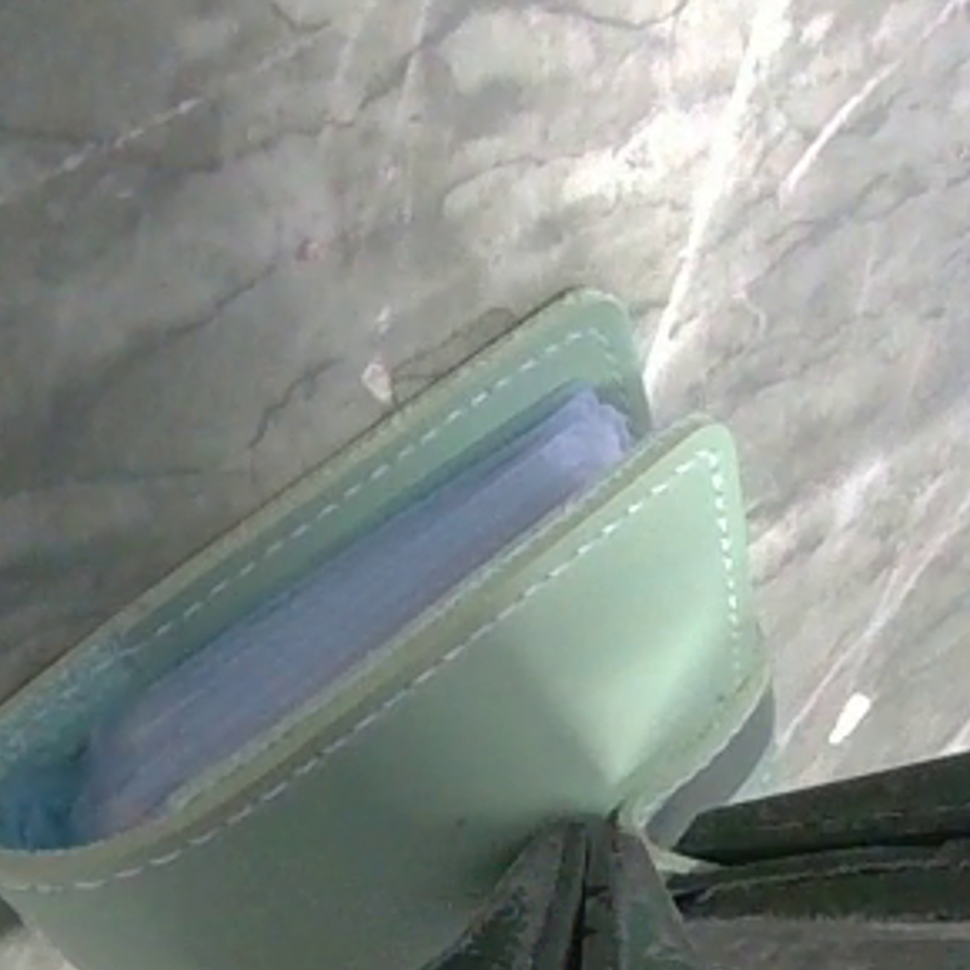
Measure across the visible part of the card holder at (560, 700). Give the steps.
True span ≈ 7.1 cm
Edges: (71, 959), (736, 475)
Apparent span = sqrt((736 - 71)^2 + (959 - 475)^2) = 822 px
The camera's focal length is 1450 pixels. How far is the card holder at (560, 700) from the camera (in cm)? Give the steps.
Depth = focal length * true span / apparent span = 1450 * 7.1 / 822 = 12.5 cm
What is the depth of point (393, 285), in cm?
12.8
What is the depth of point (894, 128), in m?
0.167
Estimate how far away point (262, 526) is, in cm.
12.9
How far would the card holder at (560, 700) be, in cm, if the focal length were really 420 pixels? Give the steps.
Depth = focal length * true span / apparent span = 420 * 7.1 / 822 = 3.6 cm
